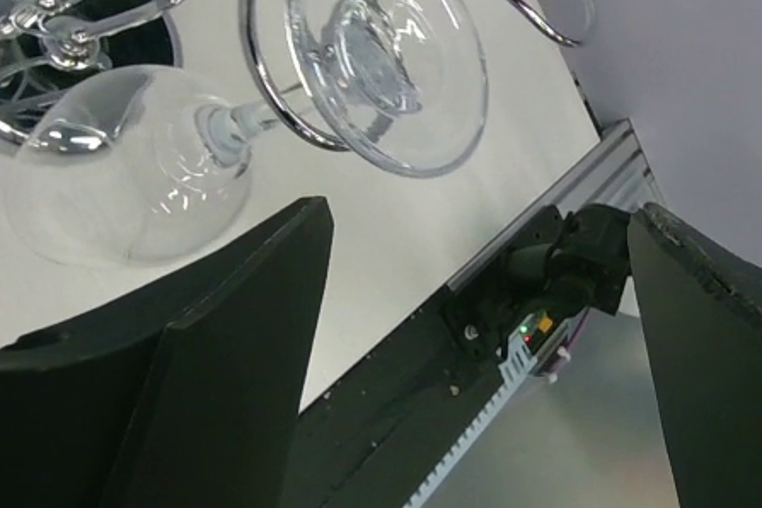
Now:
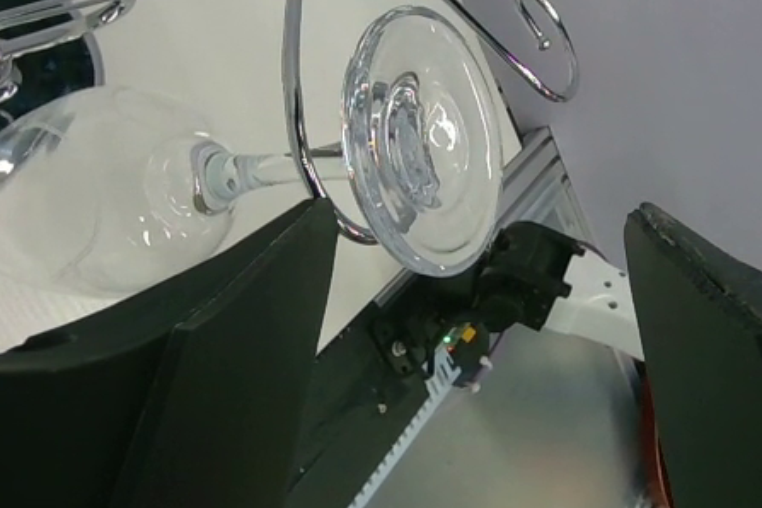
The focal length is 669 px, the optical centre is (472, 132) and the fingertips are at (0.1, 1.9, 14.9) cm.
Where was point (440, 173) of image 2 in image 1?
[415, 79]
